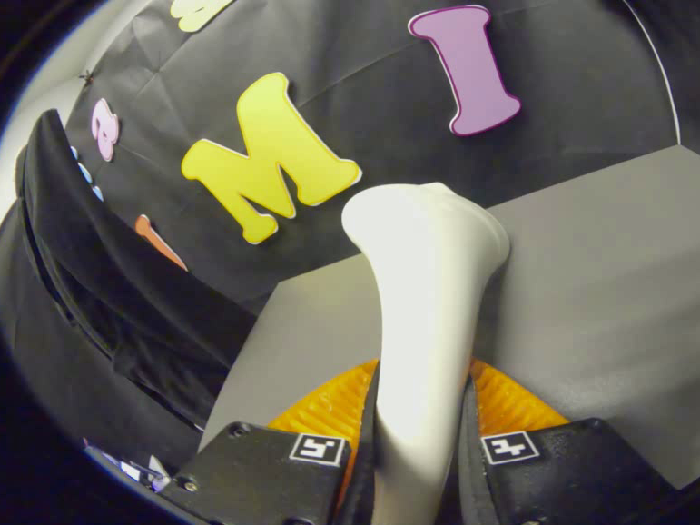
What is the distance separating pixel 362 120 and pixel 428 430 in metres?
0.554

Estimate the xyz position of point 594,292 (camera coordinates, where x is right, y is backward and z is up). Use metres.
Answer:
(0.117, -0.106, -0.020)

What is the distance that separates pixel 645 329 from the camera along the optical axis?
0.235ft

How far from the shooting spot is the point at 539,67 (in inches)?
12.75

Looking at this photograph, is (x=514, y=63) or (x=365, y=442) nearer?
(x=365, y=442)

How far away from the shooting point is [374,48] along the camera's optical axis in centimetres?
39.2

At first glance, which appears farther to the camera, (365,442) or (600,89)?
(600,89)

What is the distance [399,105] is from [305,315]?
444 mm

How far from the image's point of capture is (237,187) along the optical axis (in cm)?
66.2

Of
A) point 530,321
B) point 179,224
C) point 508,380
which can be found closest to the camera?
point 508,380

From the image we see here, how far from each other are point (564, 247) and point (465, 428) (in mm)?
133

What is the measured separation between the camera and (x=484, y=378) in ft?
0.353

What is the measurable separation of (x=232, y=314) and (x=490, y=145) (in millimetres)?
566

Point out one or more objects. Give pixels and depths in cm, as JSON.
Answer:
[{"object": "grey counter", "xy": [649, 294], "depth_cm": 7.9}, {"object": "off-white plastic garment steamer", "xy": [422, 312], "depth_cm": 11.1}]

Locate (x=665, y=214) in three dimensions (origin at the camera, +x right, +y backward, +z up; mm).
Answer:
(182, -92, 29)

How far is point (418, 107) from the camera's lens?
1.505 ft

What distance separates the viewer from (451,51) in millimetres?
367

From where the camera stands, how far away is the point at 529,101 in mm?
388
